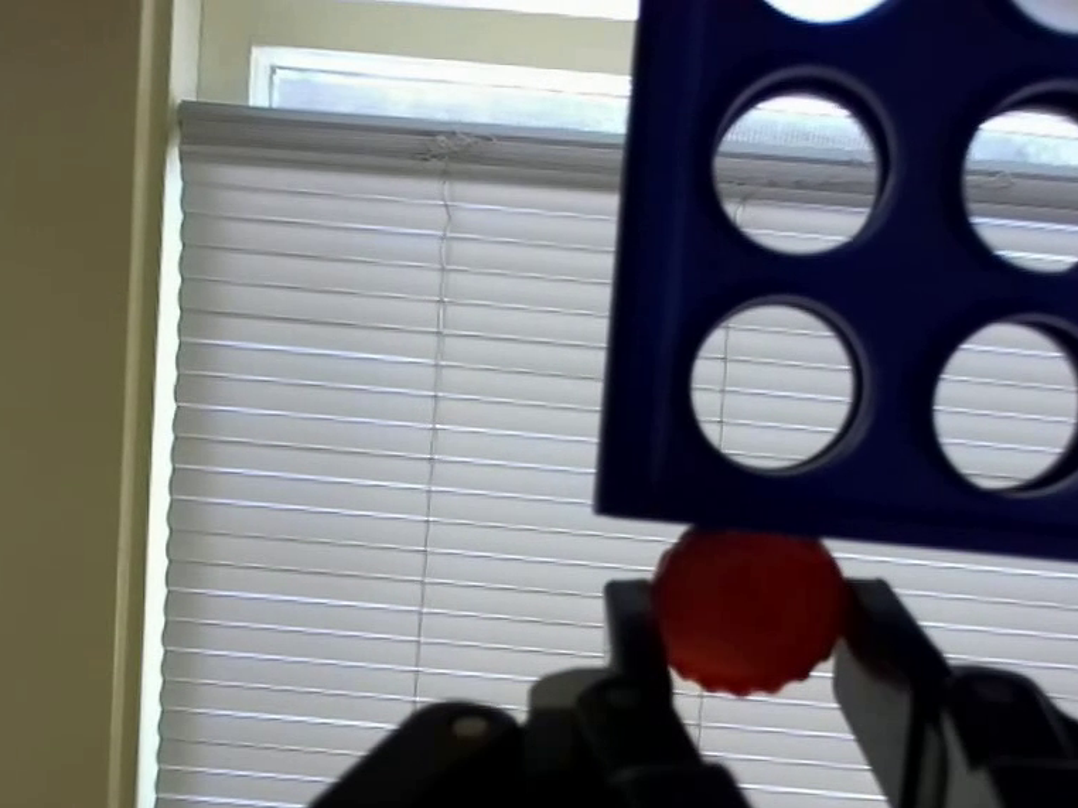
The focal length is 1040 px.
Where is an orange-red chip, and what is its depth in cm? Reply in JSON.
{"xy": [750, 596], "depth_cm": 15.8}
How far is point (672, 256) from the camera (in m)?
0.15
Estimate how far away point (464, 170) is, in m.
0.71
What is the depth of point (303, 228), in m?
0.72
